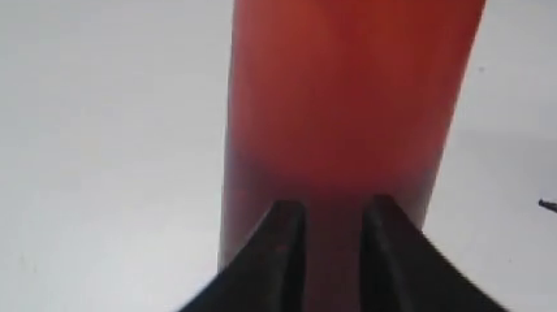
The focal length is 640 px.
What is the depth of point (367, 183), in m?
0.173
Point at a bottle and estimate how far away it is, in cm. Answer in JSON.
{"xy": [357, 64], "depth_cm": 15.3}
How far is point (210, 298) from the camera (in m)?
0.084
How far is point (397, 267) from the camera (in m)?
0.092
